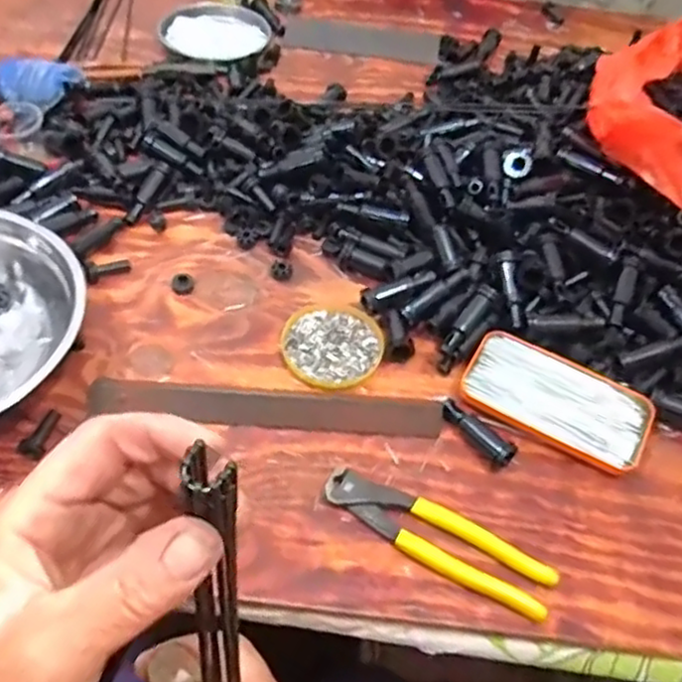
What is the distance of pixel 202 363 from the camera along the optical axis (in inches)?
22.75

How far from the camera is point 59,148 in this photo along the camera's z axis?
27.66 inches

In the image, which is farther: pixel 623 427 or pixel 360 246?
pixel 360 246

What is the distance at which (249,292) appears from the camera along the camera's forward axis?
2.061 feet

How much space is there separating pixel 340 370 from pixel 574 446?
19.3cm

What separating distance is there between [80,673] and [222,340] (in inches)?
15.73

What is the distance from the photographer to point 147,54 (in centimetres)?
86.4

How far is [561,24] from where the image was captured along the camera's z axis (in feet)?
3.324

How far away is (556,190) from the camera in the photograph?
2.148 feet

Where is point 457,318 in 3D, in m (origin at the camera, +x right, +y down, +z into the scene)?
(0.096, -0.019, 0.583)

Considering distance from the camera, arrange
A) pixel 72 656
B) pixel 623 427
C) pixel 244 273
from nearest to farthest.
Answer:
pixel 72 656 < pixel 623 427 < pixel 244 273

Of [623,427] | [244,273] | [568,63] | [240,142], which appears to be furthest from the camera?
[568,63]

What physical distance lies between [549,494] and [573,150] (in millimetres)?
351

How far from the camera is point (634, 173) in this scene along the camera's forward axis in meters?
0.666

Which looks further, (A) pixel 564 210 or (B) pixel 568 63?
(B) pixel 568 63

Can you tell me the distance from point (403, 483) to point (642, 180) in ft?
1.226

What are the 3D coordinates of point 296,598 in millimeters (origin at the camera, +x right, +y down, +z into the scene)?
(-30, 171, 466)

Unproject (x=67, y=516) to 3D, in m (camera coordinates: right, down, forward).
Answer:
(-0.093, 0.060, 0.239)

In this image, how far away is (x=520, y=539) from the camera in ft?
1.662

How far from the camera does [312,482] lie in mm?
522

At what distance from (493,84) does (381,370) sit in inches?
18.15

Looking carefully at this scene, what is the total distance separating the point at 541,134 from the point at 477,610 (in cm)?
46.8

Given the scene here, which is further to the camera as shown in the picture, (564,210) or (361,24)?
(361,24)
